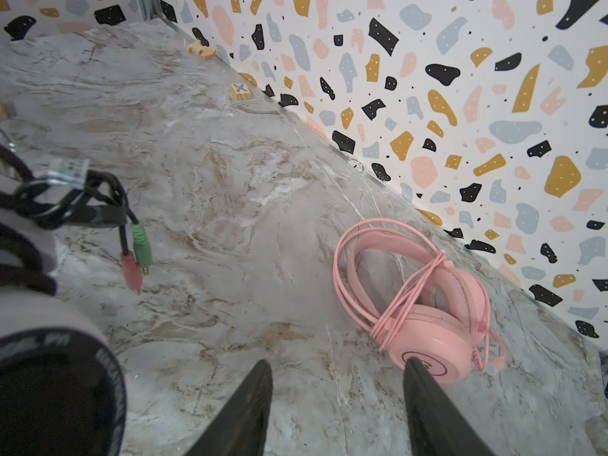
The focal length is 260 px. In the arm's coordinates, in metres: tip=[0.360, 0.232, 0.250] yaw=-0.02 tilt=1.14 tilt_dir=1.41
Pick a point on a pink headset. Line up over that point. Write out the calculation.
Pink headset: at (438, 335)
Spot straight below the gripper: (269, 411)
Offset right in the picture ~ 0.160 m
Offset up in the picture ~ 0.061 m
Picture right, in the arm's axes = (cos(yaw), sin(yaw)) = (cos(-0.02), sin(-0.02)) = (1.000, -0.020)
Picture up, in the arm's axes = (-sin(yaw), cos(yaw)) = (0.020, 1.000)
Move = offset right * picture right + offset up * picture up = 0.160 * (1.000, -0.020) + 0.061 * (0.020, 1.000) = (0.161, 0.058) m
New position = tip + move = (0.360, 0.232) + (0.161, 0.058) = (0.521, 0.290) m
Length of the move = sqrt(0.161**2 + 0.058**2) = 0.171 m
Lined up to begin with (within 0.02 m)? 0.171 >= 0.02, so no
